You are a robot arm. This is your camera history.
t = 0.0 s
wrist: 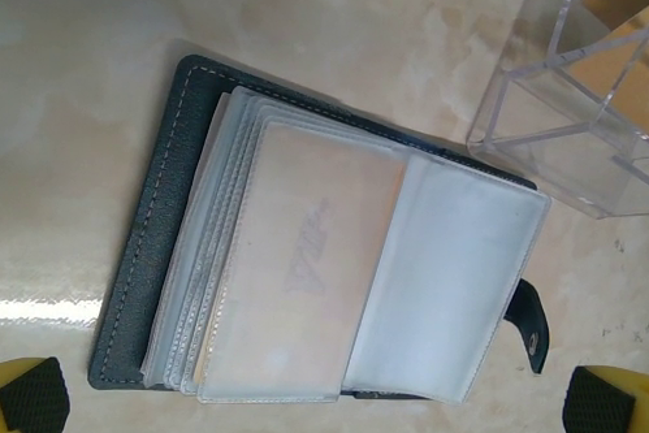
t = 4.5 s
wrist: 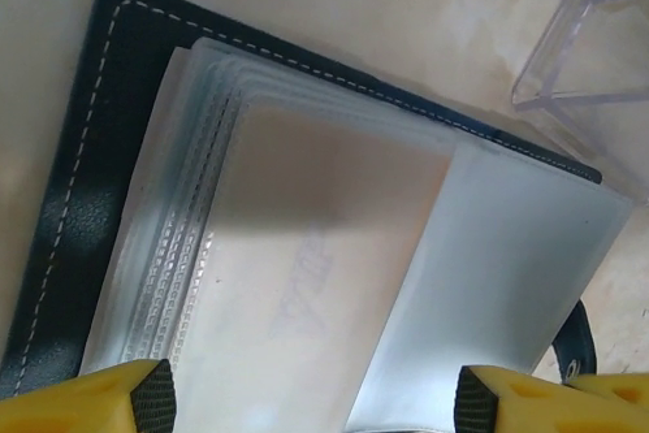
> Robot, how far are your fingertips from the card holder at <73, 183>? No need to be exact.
6 cm
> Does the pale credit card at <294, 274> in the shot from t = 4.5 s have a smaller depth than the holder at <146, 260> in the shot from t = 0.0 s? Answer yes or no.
yes
